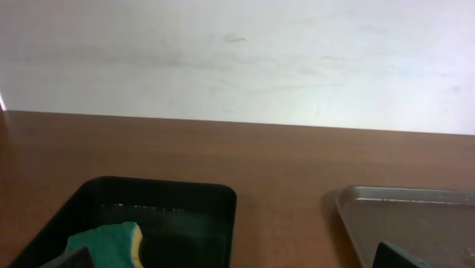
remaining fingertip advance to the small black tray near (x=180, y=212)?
8.9 inches.
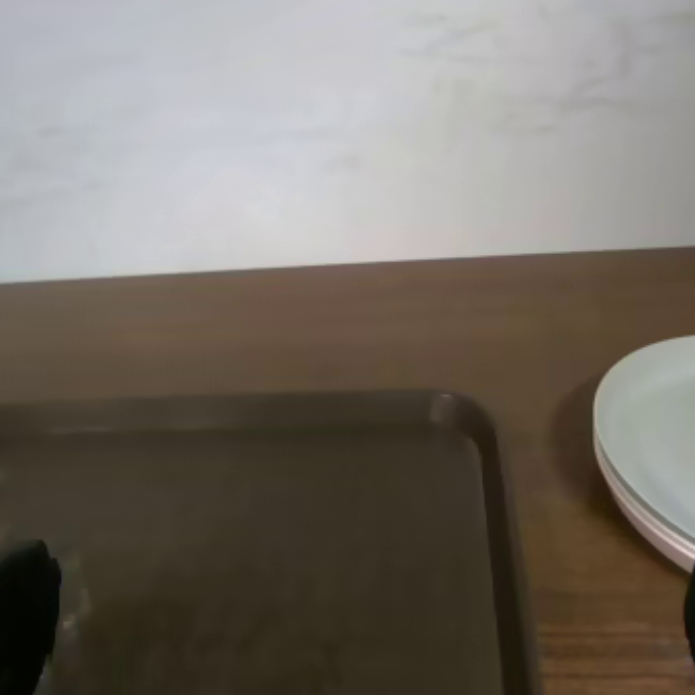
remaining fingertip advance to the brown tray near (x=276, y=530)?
7.6 inches.
